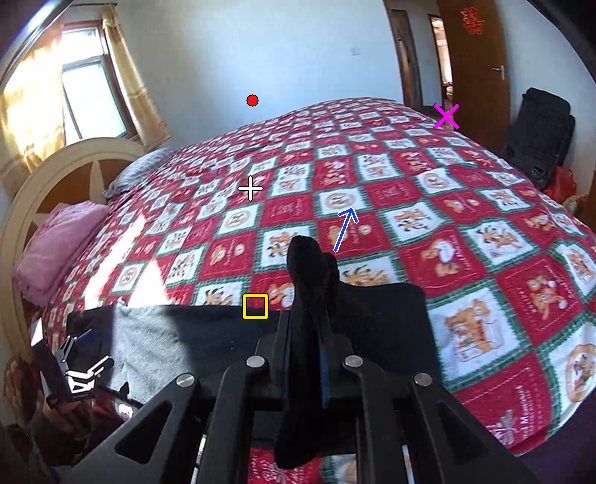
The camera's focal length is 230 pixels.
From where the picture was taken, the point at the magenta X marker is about 2739 millimeters away.
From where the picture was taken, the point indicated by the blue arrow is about 361 millimeters away.
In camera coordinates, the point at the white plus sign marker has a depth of 508 millimeters.
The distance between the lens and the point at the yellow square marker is 267 millimeters.
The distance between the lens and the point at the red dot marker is 1873 millimeters.
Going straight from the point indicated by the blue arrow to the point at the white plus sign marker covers 259 millimeters.
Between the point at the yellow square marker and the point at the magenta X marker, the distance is 4273 millimeters.
